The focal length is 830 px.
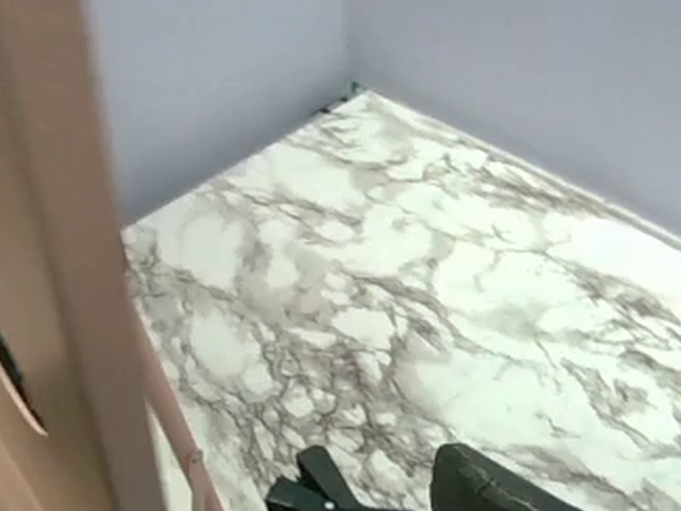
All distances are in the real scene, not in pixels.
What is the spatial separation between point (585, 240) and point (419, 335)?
184 millimetres

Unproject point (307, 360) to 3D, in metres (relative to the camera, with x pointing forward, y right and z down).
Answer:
(0.680, -0.027, 0.087)

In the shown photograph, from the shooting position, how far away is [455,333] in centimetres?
69.5

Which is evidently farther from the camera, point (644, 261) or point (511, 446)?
point (644, 261)

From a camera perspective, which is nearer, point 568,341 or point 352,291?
point 568,341

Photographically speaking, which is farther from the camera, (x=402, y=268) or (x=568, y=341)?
(x=402, y=268)

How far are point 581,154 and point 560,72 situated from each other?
7.9cm

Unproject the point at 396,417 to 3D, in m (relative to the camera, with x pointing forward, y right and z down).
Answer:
(0.634, 0.042, 0.124)

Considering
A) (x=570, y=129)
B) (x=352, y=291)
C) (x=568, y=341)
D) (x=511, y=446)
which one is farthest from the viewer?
(x=570, y=129)

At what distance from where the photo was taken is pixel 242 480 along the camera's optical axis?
1.958ft

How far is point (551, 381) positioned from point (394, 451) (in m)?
0.137

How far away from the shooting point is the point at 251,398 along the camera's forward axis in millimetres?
653

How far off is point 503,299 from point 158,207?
386mm

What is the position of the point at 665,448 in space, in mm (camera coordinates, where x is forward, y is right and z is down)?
(605, 228, 138)

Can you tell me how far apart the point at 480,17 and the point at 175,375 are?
443mm

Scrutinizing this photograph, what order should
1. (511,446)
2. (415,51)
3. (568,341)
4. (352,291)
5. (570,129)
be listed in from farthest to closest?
1. (415,51)
2. (570,129)
3. (352,291)
4. (568,341)
5. (511,446)

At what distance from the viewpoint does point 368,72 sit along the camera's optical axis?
0.987 m

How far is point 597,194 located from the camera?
0.820 meters

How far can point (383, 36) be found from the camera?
940 millimetres

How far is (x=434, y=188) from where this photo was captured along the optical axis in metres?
0.836

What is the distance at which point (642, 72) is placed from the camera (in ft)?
2.400

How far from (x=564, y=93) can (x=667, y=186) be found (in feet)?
0.402

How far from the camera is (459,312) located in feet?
2.340
